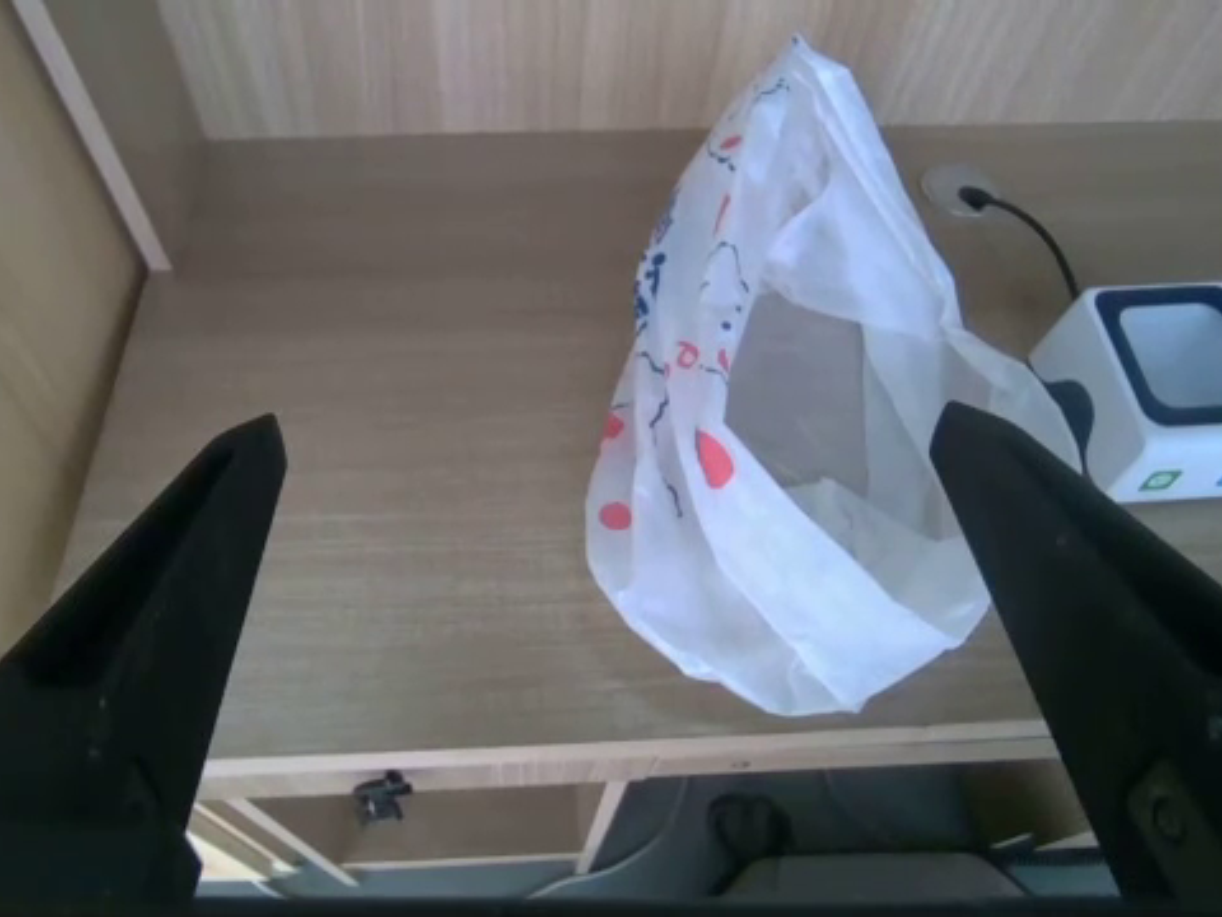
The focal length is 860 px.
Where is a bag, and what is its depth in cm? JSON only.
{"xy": [795, 436], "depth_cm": 46.4}
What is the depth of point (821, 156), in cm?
48.0
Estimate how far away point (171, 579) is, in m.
0.090
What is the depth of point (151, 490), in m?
0.451
